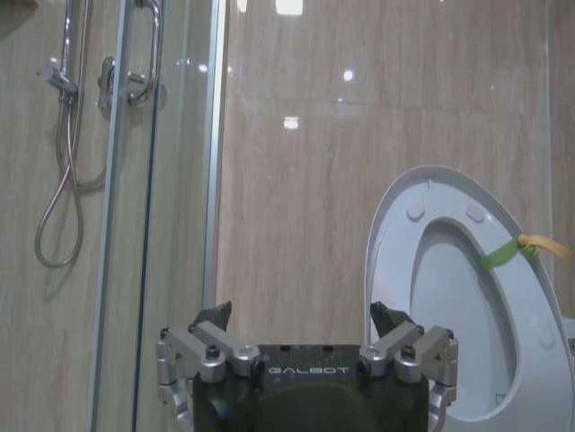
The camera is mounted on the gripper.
Q: The raised lid near (448, 298) is how far from the camera?
A: 63.7 centimeters
Q: Would you say the spot at pixel (487, 338) or the spot at pixel (236, 134) is farther from the camera?
A: the spot at pixel (236, 134)
Q: The spot at pixel (424, 221) — depth?
A: 64.1 centimeters
Q: Tell me how far into the scene the spot at pixel (343, 172) sits, measured from the camera.
A: 94.3 centimeters
